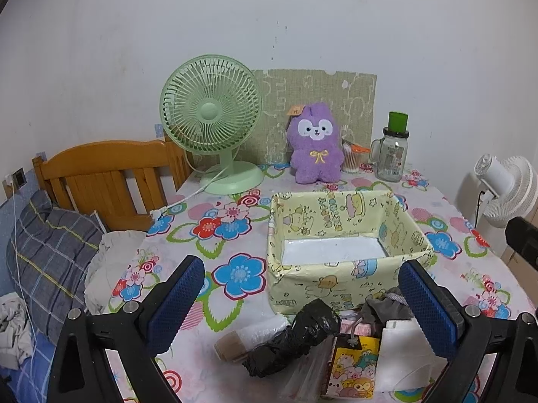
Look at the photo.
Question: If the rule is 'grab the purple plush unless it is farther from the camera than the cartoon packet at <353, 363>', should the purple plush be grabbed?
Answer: No.

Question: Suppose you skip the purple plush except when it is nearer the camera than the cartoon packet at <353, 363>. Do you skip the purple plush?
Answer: Yes.

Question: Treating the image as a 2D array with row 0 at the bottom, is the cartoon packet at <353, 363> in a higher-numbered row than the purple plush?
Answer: No.

